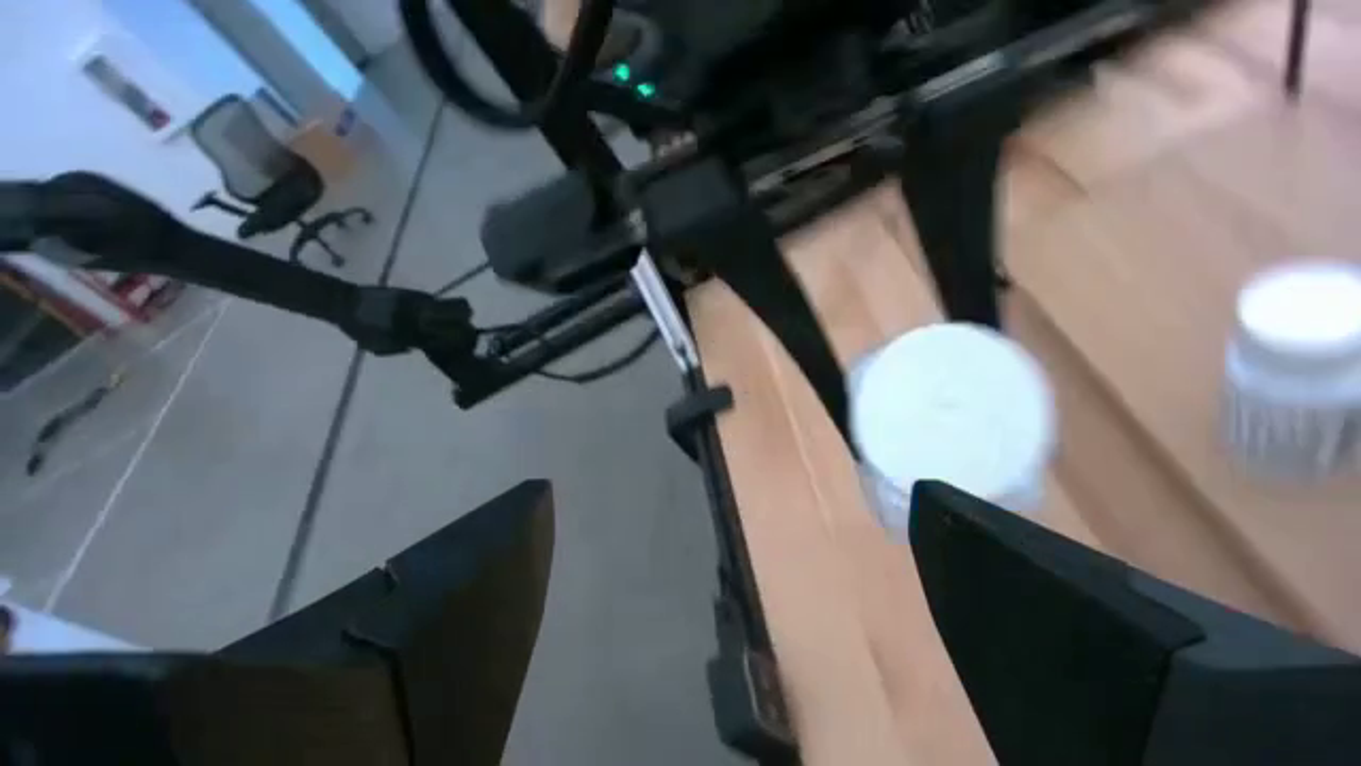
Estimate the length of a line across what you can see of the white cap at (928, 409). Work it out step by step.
True size: about 4.0 cm
Endpoints: (851, 400), (1056, 425)
Apparent size = sqrt((1056 - 851)^2 + (425 - 400)^2) = 207 px
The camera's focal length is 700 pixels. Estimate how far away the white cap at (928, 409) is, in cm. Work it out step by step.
Distance = focal length * true size / apparent size = 700 * 4.0 / 207 = 13.5 cm
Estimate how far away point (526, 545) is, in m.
0.091
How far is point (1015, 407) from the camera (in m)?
0.138
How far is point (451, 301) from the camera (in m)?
0.743
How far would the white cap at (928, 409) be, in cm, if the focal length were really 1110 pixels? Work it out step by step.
Distance = focal length * true size / apparent size = 1110 * 4.0 / 207 = 21.4 cm
